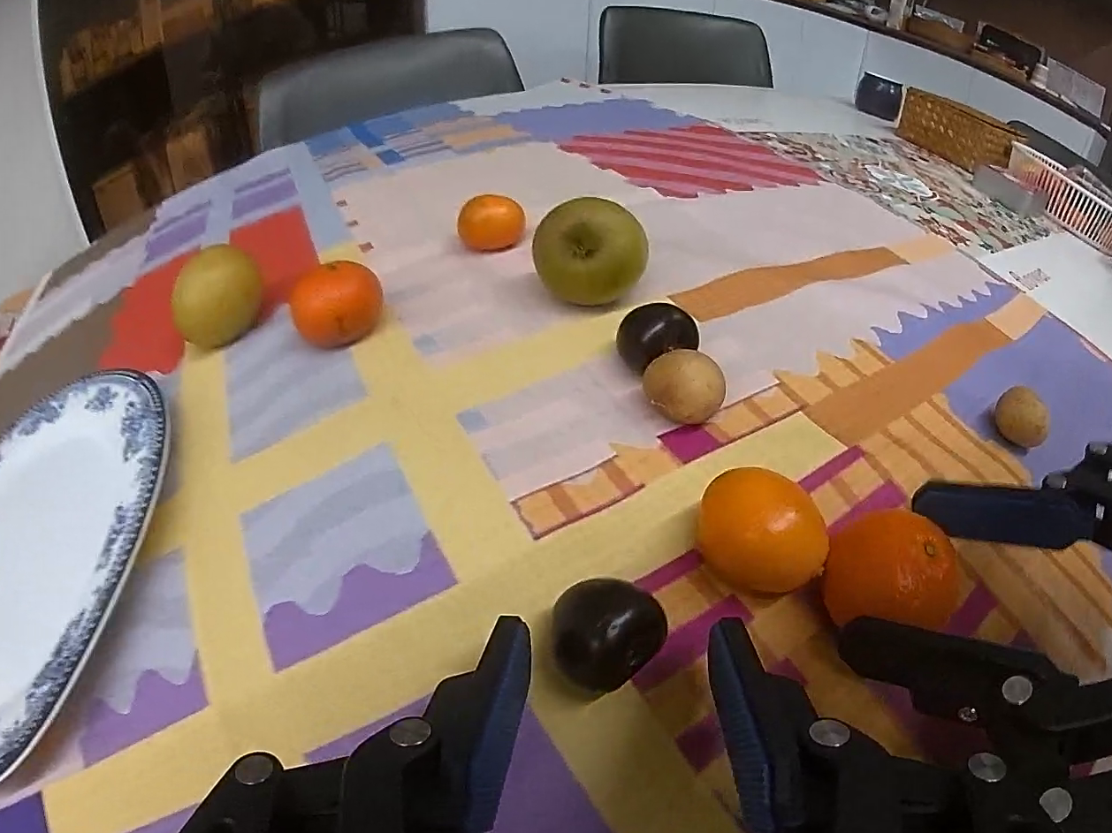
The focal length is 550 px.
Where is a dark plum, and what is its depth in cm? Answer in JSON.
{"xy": [609, 634], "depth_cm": 11.8}
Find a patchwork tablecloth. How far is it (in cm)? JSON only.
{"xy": [342, 388], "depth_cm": 19.1}
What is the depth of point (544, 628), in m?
0.140
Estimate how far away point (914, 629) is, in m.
0.108
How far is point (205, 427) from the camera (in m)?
0.176
